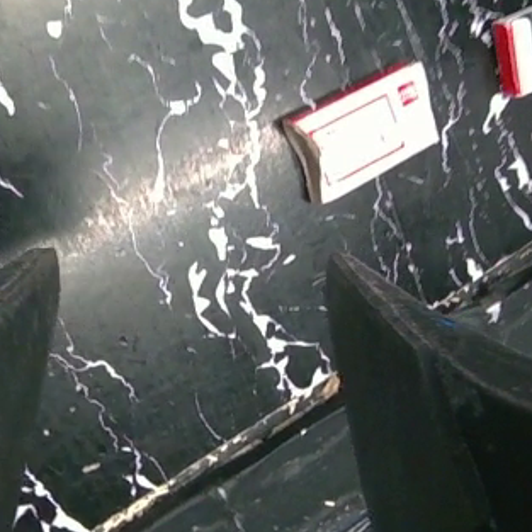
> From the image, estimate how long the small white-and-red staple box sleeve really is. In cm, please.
6.8 cm.
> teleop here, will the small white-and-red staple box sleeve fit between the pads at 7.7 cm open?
Yes.
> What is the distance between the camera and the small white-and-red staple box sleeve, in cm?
29.3 cm.
